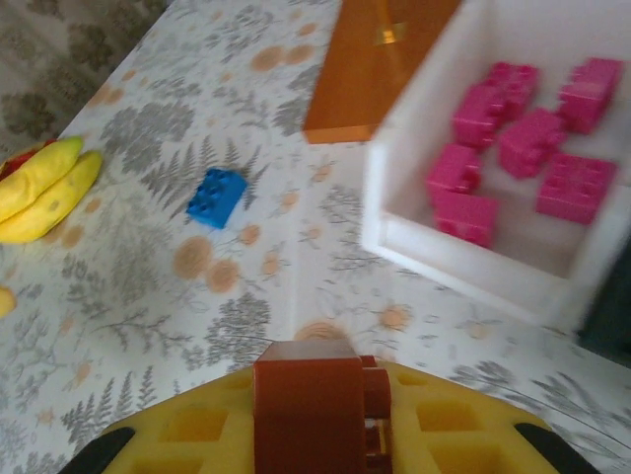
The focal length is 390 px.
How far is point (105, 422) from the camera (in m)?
0.29
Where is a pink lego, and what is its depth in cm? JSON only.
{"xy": [573, 192], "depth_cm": 21.3}
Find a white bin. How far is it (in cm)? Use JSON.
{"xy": [564, 251], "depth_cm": 22.0}
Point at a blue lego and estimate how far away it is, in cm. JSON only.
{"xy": [218, 195], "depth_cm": 32.4}
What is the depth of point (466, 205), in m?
0.22
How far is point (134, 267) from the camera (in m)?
0.35
